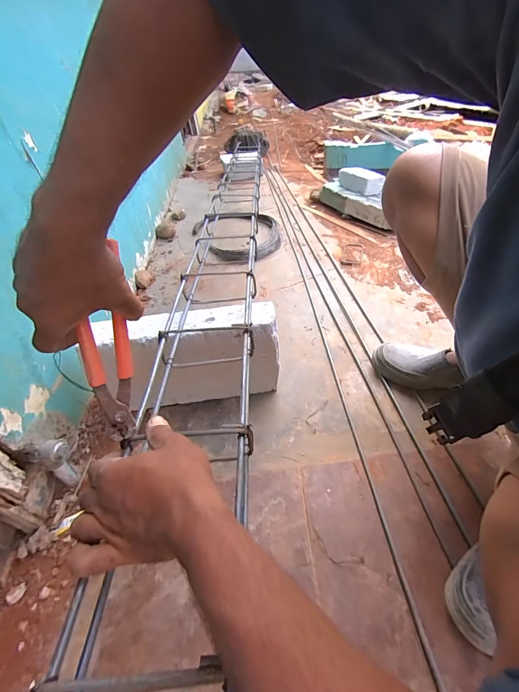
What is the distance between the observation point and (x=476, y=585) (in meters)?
0.433

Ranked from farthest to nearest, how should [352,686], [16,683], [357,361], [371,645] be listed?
[357,361] > [16,683] > [371,645] > [352,686]

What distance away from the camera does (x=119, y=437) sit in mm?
383

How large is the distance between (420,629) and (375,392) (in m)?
0.380

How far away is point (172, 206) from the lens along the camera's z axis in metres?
1.546

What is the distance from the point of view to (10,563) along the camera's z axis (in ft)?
1.920

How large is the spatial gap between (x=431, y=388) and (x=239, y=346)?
43.0 centimetres

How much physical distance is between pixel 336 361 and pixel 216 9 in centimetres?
67.3

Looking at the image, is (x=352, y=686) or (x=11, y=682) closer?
(x=352, y=686)

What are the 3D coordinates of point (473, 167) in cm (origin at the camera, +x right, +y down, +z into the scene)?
(31.0, -26.0, 40.5)

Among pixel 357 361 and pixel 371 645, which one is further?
pixel 357 361

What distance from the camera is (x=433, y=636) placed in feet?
1.470

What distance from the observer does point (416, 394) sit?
0.683 metres

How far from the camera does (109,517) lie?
30.7 cm

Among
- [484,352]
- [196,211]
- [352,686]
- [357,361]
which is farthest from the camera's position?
[196,211]

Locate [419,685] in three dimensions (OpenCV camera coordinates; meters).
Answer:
(0.197, 0.400, 0.417)

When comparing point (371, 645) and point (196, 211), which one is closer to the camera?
point (371, 645)

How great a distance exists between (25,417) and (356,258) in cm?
98.5

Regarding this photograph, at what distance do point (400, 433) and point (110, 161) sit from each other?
63.8cm

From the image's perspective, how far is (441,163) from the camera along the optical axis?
41.5 centimetres

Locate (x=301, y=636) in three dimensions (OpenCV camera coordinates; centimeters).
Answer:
(2.5, 15.3, 19.0)

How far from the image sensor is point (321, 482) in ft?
1.946

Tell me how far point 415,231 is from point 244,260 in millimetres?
741
